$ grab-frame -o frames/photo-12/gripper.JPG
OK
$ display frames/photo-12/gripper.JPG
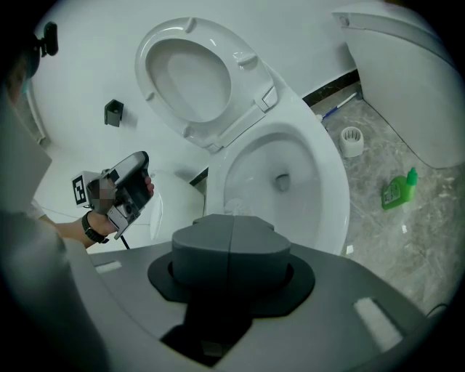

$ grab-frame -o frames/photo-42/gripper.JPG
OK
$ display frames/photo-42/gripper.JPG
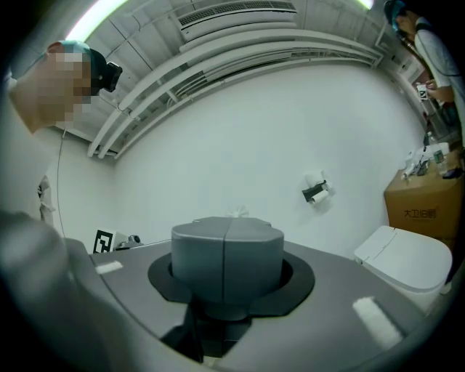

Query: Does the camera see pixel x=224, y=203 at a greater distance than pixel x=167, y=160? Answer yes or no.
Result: No
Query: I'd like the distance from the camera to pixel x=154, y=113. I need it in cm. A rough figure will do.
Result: 119 cm
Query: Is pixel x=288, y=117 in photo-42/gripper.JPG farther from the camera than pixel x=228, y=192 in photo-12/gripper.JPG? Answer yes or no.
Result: Yes
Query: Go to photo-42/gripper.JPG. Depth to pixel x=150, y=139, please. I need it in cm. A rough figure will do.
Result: 111 cm
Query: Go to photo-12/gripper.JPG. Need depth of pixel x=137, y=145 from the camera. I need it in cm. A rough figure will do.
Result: 83 cm
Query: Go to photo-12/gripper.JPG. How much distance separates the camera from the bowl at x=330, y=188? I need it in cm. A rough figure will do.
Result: 13 cm
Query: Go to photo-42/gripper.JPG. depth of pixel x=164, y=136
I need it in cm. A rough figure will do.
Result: 107 cm
